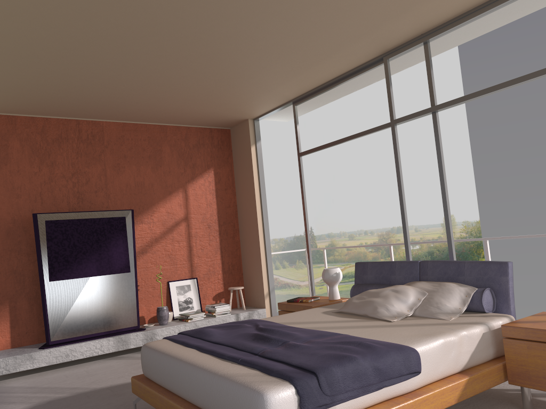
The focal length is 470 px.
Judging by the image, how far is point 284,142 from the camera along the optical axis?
24.3 metres

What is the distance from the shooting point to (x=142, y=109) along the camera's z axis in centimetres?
628

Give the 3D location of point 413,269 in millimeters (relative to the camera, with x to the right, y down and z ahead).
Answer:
(1293, 601, 4350)

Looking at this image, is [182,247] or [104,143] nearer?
[104,143]

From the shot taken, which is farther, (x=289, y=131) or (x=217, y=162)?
(x=289, y=131)

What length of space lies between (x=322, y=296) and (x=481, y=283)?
6.82ft

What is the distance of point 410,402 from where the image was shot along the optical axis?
2.64 meters

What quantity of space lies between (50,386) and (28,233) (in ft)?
6.64

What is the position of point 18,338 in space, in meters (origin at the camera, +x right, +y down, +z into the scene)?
(-3.08, 1.62, 5.72)

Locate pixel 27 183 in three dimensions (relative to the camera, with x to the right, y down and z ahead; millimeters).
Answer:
(-3094, -266, 5971)

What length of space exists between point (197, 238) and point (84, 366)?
7.86 ft

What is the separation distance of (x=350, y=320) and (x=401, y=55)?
2.87 metres

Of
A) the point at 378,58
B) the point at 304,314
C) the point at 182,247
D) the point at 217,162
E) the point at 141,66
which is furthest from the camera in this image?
the point at 217,162

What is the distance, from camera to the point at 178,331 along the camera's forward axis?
20.5 feet

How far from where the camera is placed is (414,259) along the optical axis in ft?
76.5

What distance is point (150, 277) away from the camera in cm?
670

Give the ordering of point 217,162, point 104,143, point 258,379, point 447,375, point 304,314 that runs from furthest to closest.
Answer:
1. point 217,162
2. point 104,143
3. point 304,314
4. point 447,375
5. point 258,379

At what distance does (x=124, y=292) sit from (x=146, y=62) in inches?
116

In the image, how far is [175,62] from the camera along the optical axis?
4.79m

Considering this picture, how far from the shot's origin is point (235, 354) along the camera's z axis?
2.92 m

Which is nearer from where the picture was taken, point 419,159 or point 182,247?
point 182,247

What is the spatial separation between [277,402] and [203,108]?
4.91m

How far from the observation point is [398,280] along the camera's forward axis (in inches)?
176
